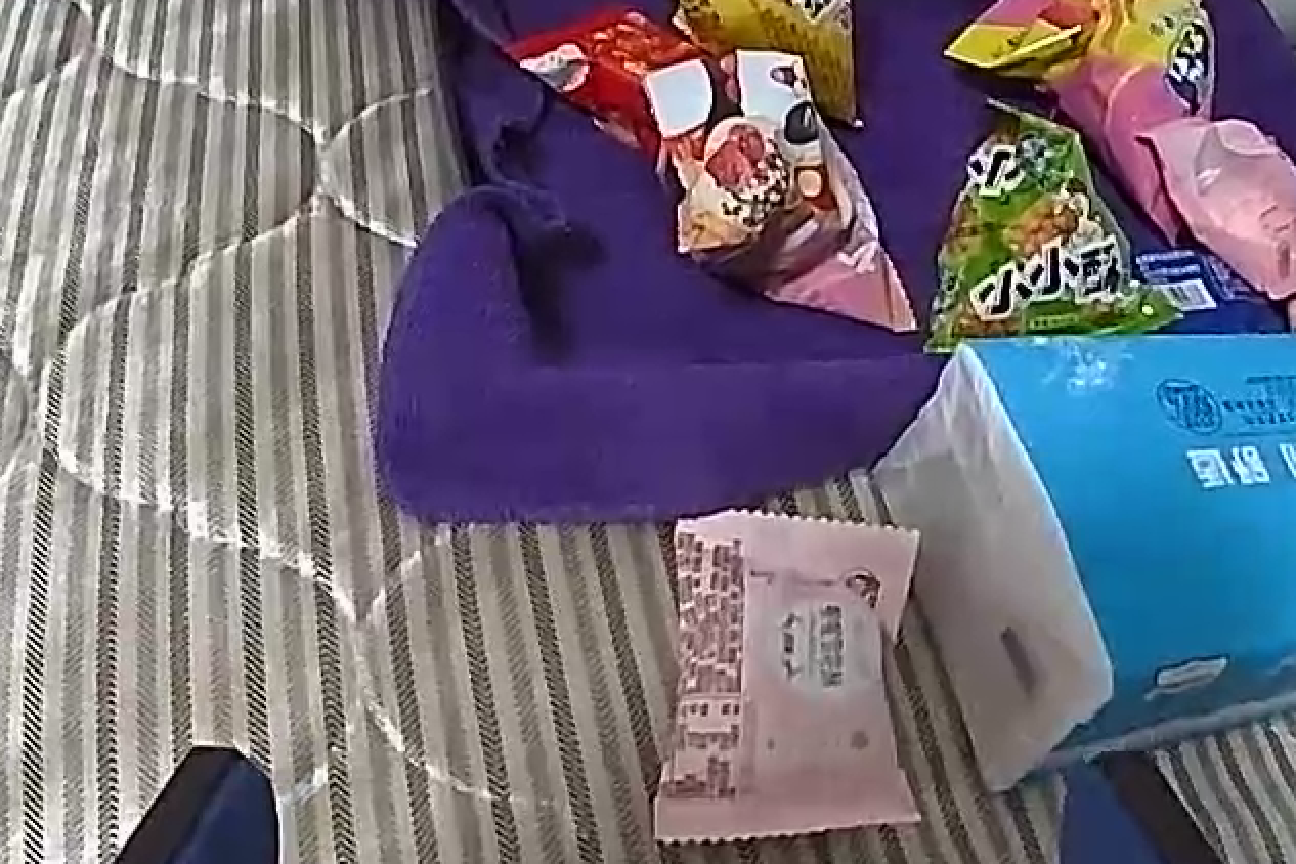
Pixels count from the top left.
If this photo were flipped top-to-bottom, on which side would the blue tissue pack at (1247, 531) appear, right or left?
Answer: right
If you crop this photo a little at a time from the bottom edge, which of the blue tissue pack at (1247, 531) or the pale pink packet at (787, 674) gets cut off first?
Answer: the pale pink packet
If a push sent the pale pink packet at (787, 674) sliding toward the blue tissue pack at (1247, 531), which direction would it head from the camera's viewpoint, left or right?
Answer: right
